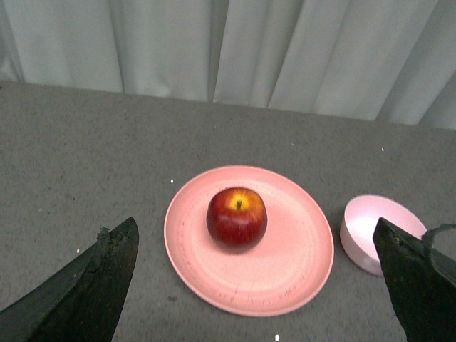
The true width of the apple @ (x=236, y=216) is 7 centimeters.
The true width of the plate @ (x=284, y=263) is 22 centimeters.
